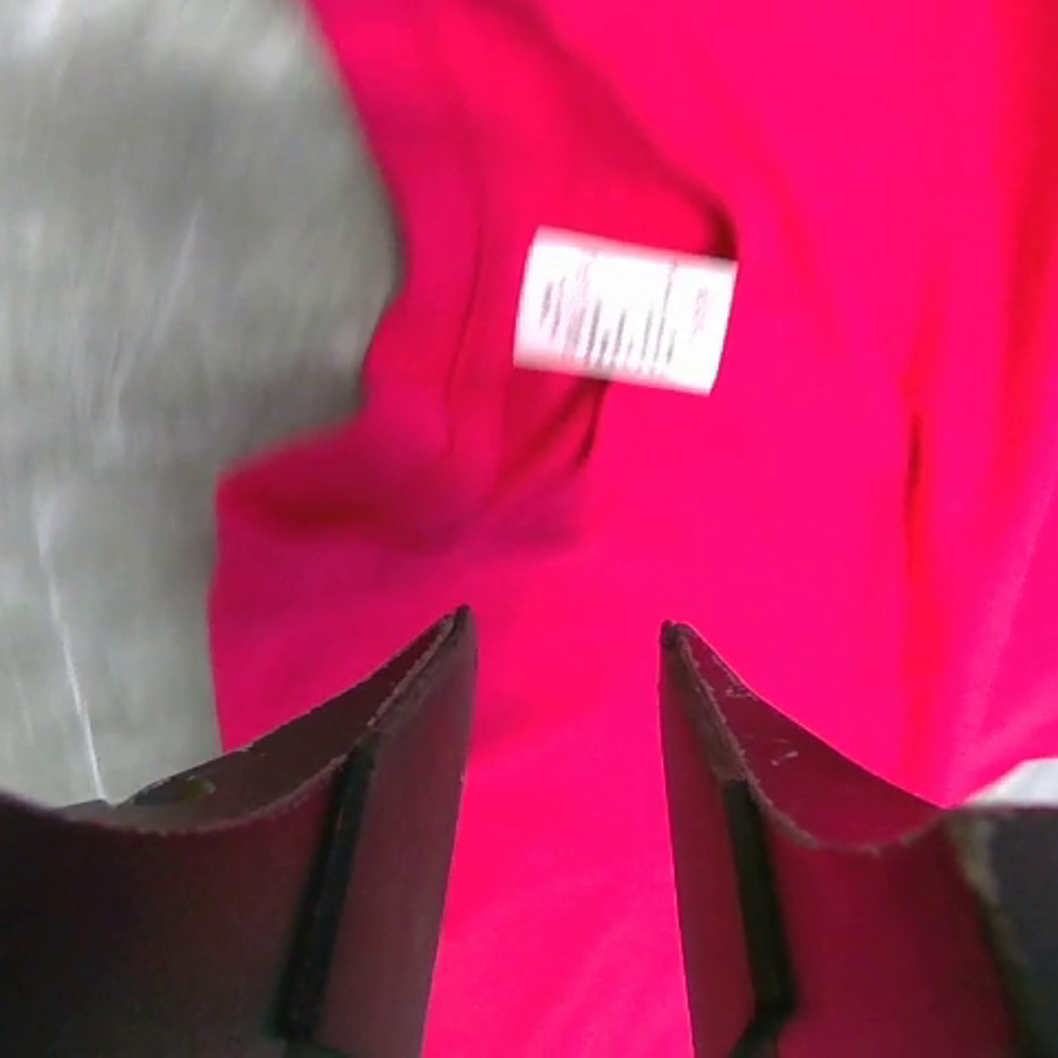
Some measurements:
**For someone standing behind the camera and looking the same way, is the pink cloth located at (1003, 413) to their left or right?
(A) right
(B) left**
(A)

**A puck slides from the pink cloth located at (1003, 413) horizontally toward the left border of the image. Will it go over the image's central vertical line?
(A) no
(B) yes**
(B)

